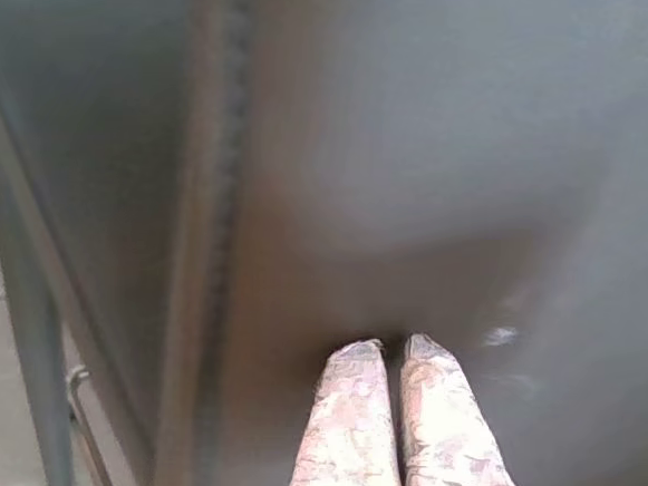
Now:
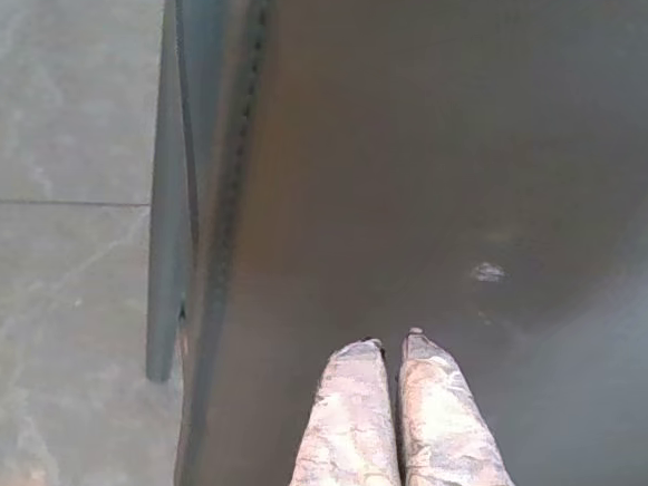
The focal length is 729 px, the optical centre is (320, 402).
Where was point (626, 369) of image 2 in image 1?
hidden
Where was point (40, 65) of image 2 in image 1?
out of view
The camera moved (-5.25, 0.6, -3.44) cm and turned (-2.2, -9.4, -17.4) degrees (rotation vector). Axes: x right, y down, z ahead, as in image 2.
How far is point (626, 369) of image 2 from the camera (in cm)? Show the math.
Same point in image 1: hidden, so can't triangulate
Depth by eye ≈ 19.1 cm
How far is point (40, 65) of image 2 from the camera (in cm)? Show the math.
Same point in image 1: out of view, so can't triangulate
Depth by eye ≈ 114.1 cm
